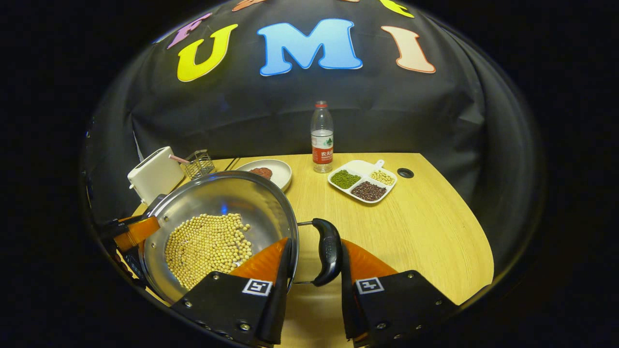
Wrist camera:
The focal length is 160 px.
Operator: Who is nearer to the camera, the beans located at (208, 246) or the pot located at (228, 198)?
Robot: the beans
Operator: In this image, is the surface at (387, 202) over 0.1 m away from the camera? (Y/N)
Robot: Y
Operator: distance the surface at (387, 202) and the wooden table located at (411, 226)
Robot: 0.090 m
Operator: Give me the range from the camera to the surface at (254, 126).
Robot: 0.533 m
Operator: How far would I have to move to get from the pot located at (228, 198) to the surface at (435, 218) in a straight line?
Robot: 0.425 m
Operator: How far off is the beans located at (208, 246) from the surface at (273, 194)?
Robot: 0.144 m
